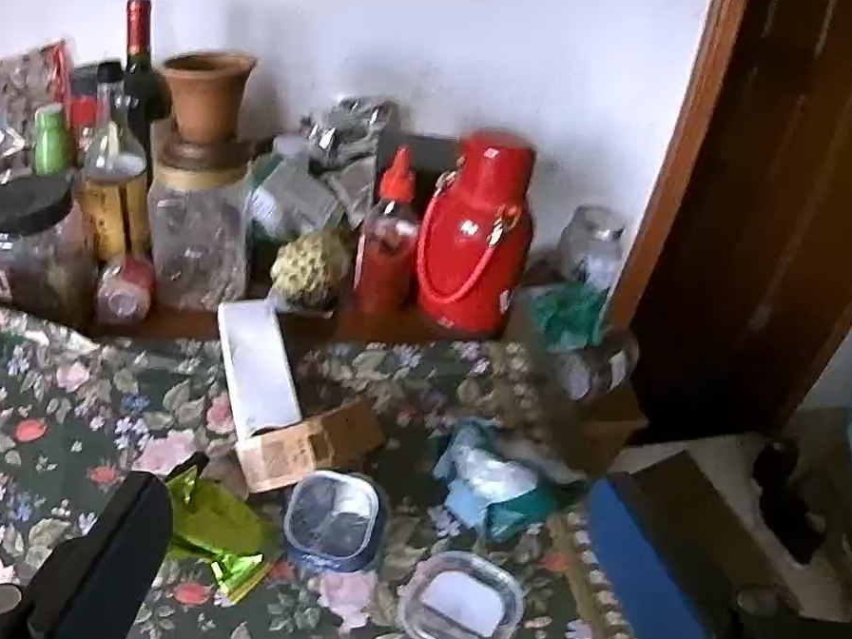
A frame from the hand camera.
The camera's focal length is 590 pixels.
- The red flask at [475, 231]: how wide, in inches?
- My estimate is 4.0 in.
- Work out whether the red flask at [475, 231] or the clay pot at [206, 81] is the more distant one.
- The red flask lies farther out.
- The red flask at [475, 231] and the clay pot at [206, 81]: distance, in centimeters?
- It comes to 26.5 cm.
